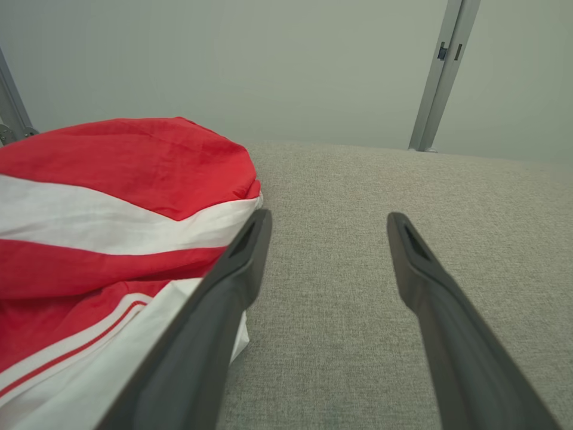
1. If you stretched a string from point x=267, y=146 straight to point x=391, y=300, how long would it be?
10.7 in.
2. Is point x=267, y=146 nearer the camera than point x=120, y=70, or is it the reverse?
Point x=267, y=146.
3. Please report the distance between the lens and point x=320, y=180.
13.0 in.
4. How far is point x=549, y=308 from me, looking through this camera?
7.9 in.
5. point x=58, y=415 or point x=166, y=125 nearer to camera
Point x=58, y=415.
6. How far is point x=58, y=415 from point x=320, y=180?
10.8 in.
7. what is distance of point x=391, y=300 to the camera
8.2 in.
